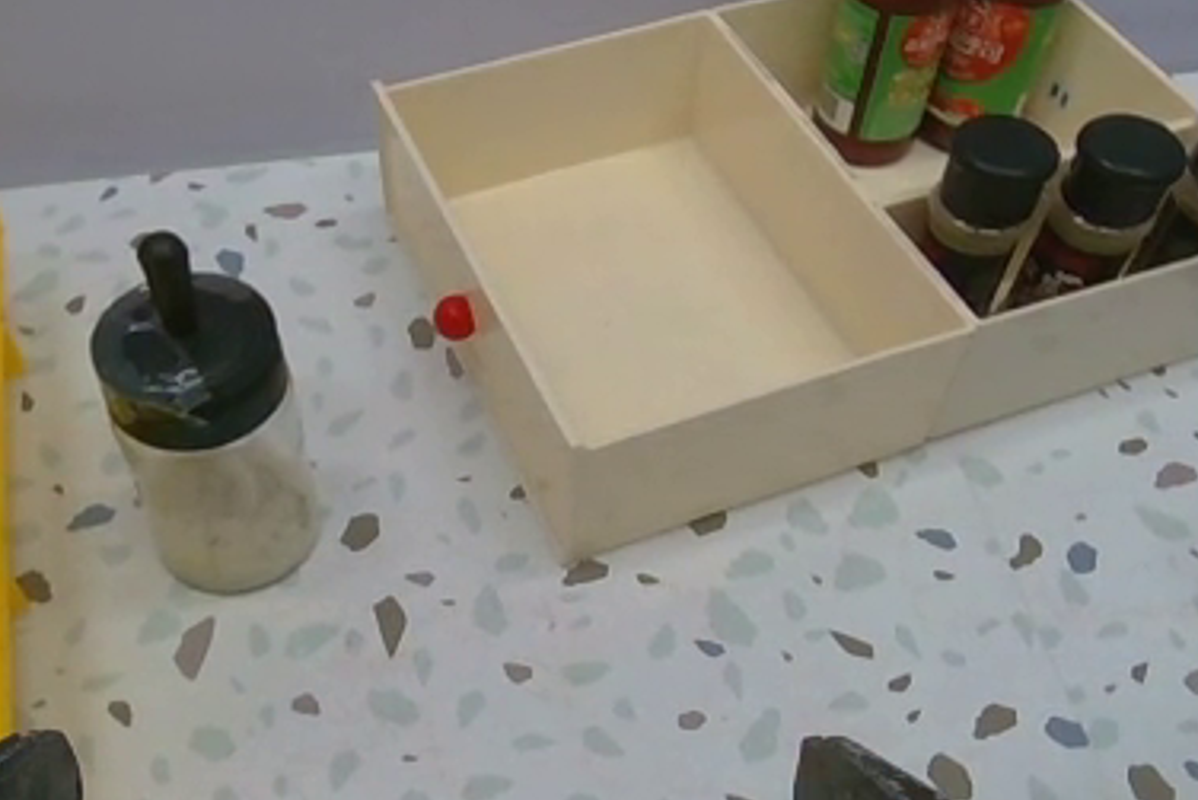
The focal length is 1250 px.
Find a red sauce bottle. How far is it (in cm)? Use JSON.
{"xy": [887, 39], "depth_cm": 56.8}
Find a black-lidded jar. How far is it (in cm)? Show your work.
Pixel: (1002, 160)
Endpoints: (937, 185), (1025, 228)
Apparent span = √((1025 - 937)² + (228 - 185)²) = 98 px
True span ≈ 3.8 cm
Distance = focal length · true span / apparent span = 1250 · 3.8 / 98 = 48.5 cm
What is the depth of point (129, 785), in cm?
43.9
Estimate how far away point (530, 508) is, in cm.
50.8
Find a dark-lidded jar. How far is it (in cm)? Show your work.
Pixel: (186, 352)
Endpoints: (118, 435), (293, 385)
Apparent span = √((293 - 118)² + (435 - 385)²) = 182 px
True span ≈ 6.0 cm
Distance = focal length · true span / apparent span = 1250 · 6.0 / 182 = 41.2 cm
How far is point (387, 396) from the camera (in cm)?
54.2
